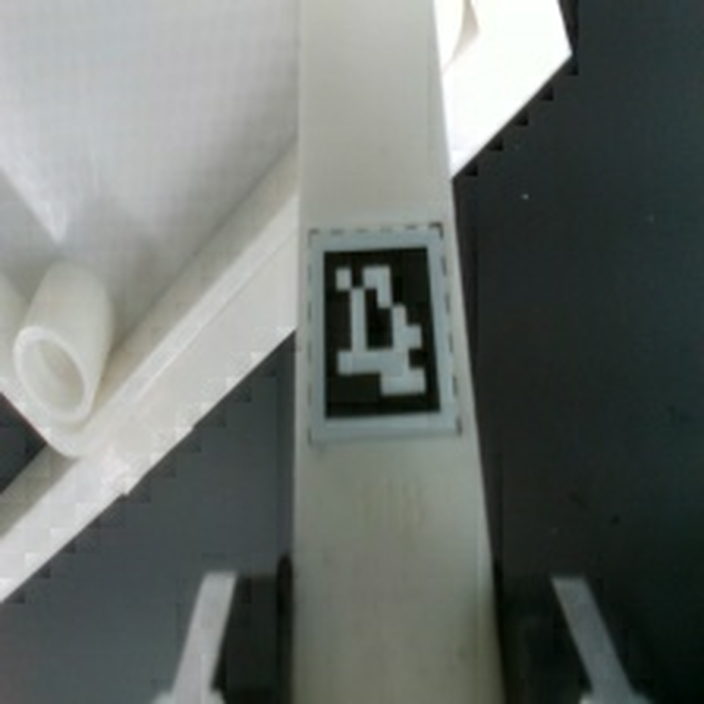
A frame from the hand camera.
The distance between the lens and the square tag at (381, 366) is 8.5 cm.
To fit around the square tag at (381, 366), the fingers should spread 2.4 cm.
